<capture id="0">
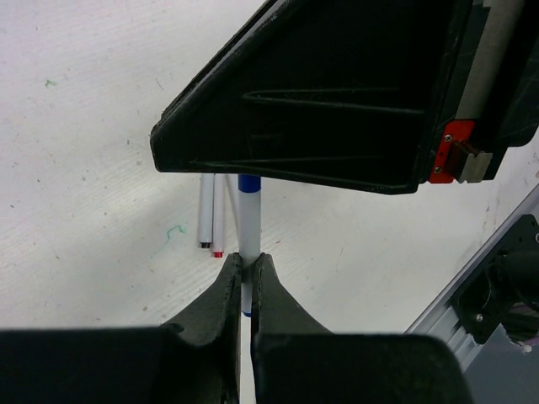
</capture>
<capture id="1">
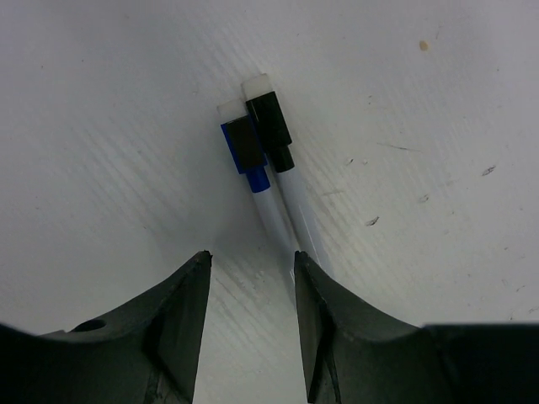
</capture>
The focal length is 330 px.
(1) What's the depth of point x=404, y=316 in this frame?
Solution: approx. 17.9cm
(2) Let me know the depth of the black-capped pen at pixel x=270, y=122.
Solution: approx. 14.0cm
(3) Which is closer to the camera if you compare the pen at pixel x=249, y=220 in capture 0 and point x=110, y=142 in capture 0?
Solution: the pen at pixel x=249, y=220 in capture 0
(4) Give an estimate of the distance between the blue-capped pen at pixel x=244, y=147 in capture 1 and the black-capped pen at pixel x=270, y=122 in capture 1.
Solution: approx. 1.5cm
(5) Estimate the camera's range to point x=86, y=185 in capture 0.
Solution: approx. 25.0cm
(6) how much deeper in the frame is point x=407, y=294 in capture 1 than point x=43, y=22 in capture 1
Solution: approx. 4.2cm
